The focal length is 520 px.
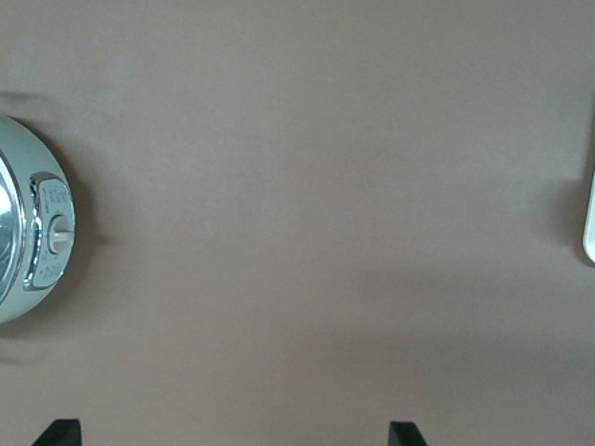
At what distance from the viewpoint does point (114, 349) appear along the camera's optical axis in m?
0.61

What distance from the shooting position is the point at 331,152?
2.002 feet

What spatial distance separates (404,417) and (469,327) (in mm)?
133

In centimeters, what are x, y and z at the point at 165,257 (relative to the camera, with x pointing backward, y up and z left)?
(-60.9, -4.1, 15.7)

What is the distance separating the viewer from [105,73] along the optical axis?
0.60m

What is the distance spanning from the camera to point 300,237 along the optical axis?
24.13 inches

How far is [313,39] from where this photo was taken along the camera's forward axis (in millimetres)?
604

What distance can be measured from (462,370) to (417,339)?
0.07 meters

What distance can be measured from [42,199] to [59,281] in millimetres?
144

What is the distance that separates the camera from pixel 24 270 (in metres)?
0.49

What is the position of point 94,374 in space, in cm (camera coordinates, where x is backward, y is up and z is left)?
(-61.3, -18.5, 24.8)

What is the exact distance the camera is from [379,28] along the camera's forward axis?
606 millimetres

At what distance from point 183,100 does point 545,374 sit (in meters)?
0.54

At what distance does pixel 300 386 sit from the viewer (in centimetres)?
62.0

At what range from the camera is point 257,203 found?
2.001ft

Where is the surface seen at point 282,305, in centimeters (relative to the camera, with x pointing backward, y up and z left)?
(-61.6, -9.9, 1.8)

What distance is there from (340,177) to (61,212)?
309 millimetres

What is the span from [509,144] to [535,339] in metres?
0.23
